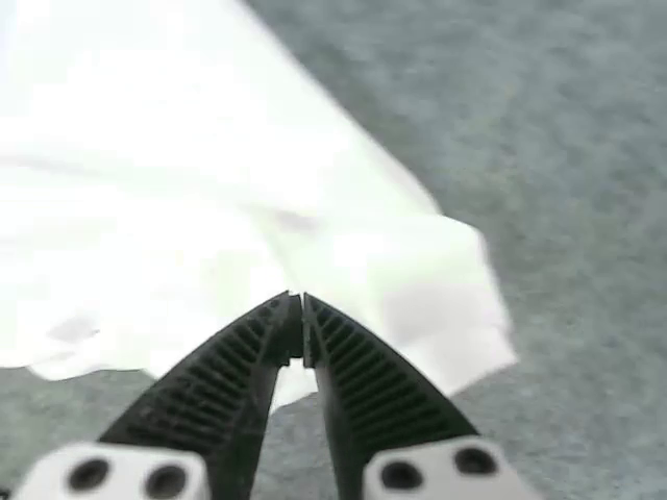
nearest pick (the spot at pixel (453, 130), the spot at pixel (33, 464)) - the spot at pixel (453, 130)
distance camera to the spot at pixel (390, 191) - 16.2cm
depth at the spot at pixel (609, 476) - 22.1cm
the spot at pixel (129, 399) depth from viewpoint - 20.9cm
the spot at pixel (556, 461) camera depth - 21.8cm
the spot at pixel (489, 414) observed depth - 20.8cm
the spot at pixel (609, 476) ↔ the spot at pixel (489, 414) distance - 7.1cm
